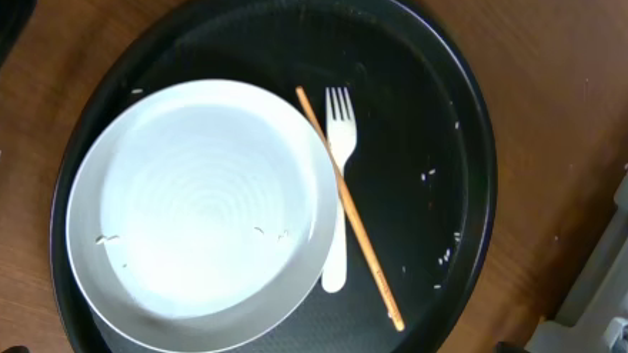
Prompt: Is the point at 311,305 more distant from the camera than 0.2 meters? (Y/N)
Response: Y

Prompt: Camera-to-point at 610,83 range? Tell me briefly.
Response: The camera is 0.517 meters from the point at 610,83.

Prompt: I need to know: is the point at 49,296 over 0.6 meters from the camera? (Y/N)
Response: N

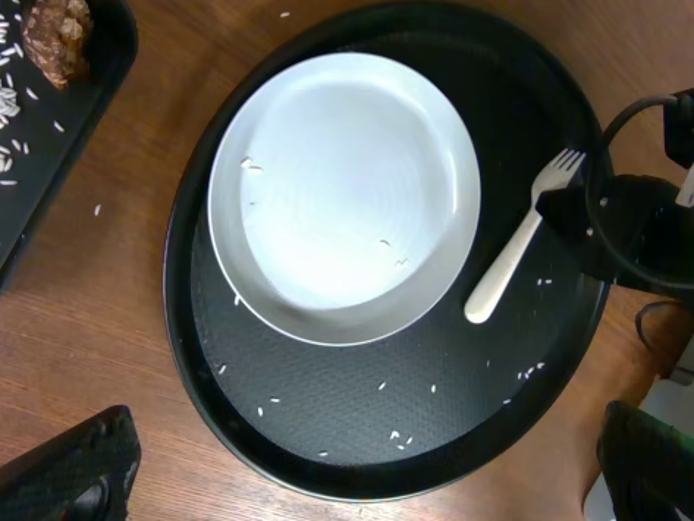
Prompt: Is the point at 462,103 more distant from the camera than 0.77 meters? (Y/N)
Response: N

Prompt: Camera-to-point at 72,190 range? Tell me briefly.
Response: The camera is 0.269 meters from the point at 72,190.

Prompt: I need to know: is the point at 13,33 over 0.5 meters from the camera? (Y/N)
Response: N

